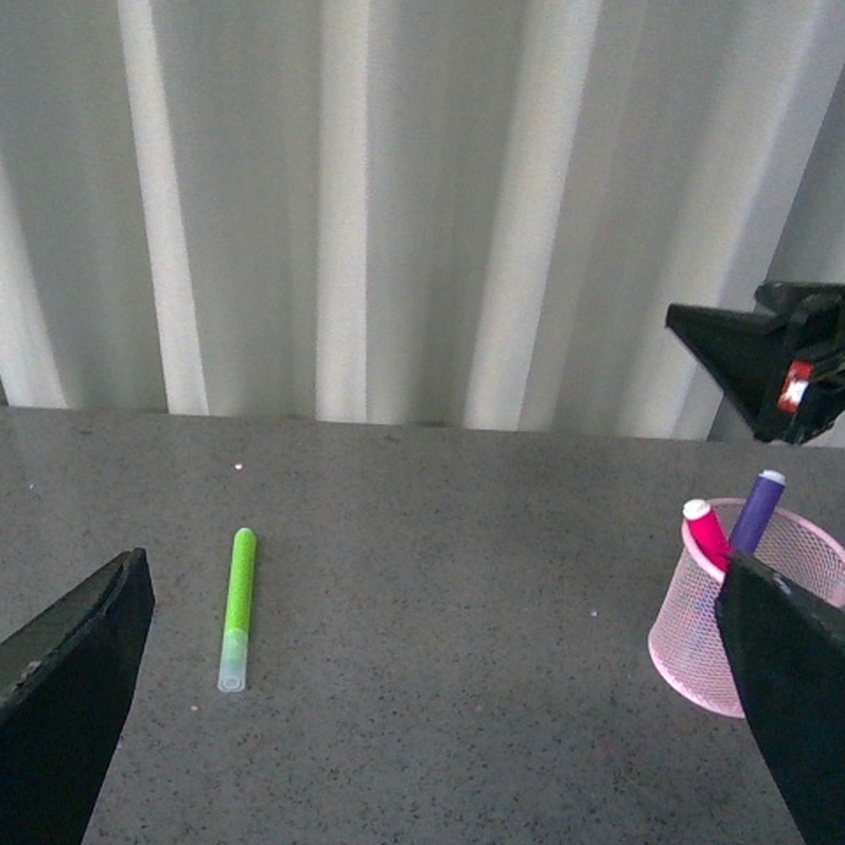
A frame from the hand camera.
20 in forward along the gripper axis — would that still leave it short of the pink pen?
No
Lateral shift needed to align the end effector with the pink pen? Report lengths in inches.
7.3 in to the right
